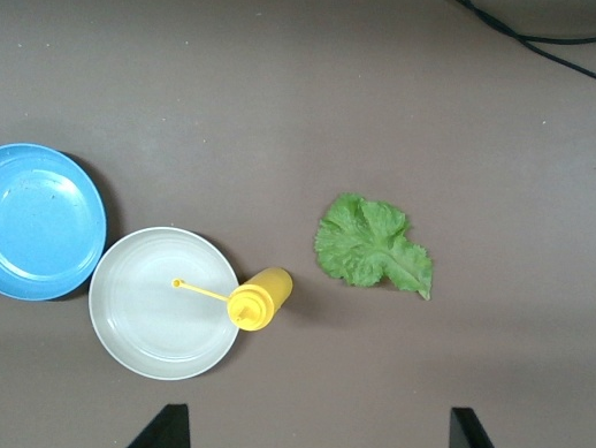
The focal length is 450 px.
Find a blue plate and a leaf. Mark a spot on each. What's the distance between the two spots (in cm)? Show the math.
Blue plate: at (44, 221), depth ≈ 57.2 cm
Leaf: at (361, 244), depth ≈ 56.3 cm
Difference across the image ≈ 41.2 cm
Depth difference = 57.2 - 56.3 = 0.9 cm
Distance = √(difference across the image² + depth difference²) = √(41.2² + 0.9²) = 41.2 cm
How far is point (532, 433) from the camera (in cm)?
59.8
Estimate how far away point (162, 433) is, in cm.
12.9
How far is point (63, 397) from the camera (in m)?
0.606
